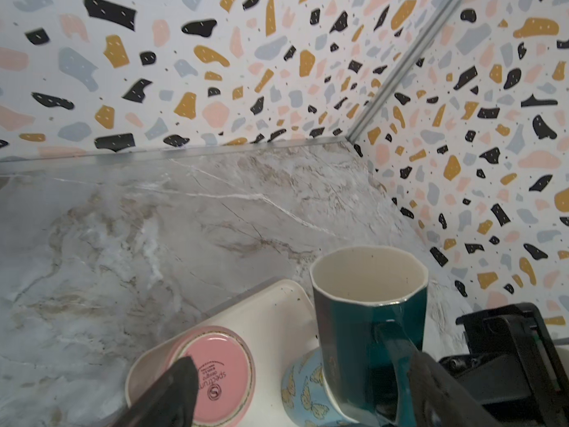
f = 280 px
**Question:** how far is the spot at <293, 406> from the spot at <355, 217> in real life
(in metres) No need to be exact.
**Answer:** 0.41

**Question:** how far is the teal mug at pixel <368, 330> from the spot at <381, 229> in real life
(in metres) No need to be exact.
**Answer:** 0.56

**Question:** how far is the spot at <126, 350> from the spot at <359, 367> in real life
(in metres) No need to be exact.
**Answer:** 0.29

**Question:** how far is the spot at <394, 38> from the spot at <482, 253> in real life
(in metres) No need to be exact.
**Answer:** 0.57

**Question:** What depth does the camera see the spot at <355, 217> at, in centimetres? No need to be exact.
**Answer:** 67

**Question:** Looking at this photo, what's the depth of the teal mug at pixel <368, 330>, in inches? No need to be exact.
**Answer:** 7

